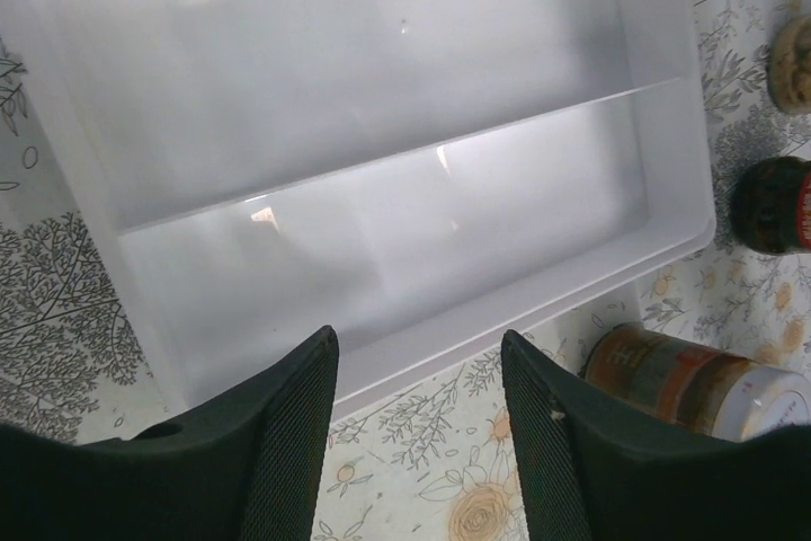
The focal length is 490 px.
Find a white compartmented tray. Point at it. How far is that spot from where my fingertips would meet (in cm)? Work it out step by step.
Where the fingertips would meet: pixel (421, 337), depth ≈ 14.9 cm
White compartmented tray: pixel (400, 169), depth ≈ 22.0 cm
Ahead = object depth - fingertip depth = 22.0 - 14.9 = 7.1 cm
Right of the fingertips ≈ -1.0 cm
Down from the fingertips ≈ -6.7 cm
Distance = √(ahead² + right² + down²) = √(7.1² + (-1.0)² + (-6.7)²) = 9.8 cm
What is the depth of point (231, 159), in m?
0.189
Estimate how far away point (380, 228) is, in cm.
21.9
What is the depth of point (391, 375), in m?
0.220
